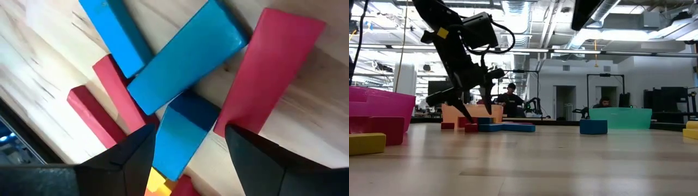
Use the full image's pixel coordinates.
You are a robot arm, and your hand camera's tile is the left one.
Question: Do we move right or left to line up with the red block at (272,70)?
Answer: right

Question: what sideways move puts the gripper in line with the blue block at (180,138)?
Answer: left by 7 millimeters

